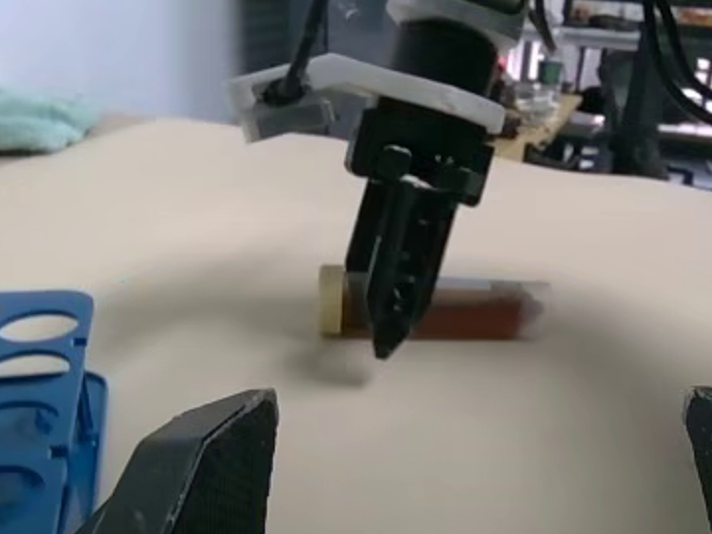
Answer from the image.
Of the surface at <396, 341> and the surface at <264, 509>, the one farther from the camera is the surface at <396, 341>.
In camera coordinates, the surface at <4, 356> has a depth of 11 inches.
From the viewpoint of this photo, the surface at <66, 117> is 31 inches away.
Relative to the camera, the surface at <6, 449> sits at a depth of 9 inches.
